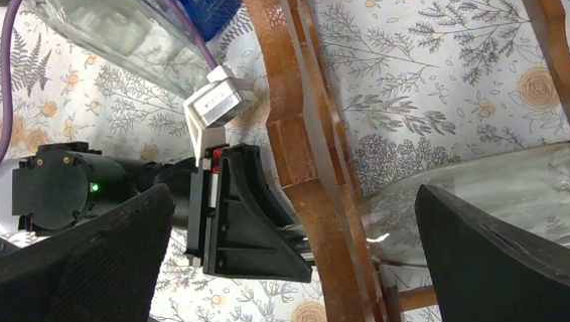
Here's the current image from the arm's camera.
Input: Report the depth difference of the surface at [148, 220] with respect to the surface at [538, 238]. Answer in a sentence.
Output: The surface at [148, 220] sits deeper in the scene than the surface at [538, 238], by 3.3 cm.
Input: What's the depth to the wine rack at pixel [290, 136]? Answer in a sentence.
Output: From the lens, the wine rack at pixel [290, 136] is about 16.6 cm away.
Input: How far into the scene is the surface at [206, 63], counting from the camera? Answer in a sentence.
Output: The distance from the camera to the surface at [206, 63] is 42.3 cm.
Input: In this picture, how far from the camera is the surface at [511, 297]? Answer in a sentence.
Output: In this image, the depth of the surface at [511, 297] is roughly 8.5 cm.
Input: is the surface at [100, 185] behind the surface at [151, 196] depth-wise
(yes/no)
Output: yes
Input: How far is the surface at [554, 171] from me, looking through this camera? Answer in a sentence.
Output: The surface at [554, 171] appears at a camera distance of 31.5 cm.
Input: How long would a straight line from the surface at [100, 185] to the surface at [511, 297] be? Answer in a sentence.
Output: The real-world distance between the surface at [100, 185] and the surface at [511, 297] is approximately 30.5 cm.
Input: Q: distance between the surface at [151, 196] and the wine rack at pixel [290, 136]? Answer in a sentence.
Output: Measured point to point, the surface at [151, 196] and the wine rack at pixel [290, 136] are 5.7 cm apart.
